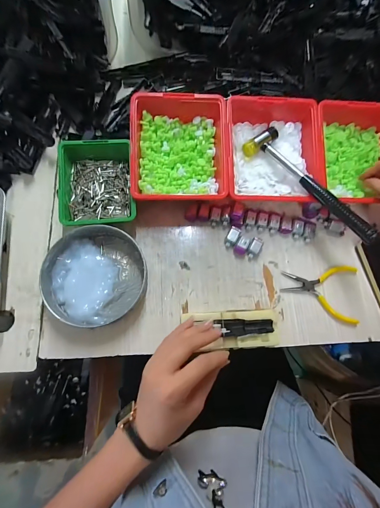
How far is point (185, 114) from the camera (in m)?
0.379
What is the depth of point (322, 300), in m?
0.385
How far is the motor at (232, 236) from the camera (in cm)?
40.9
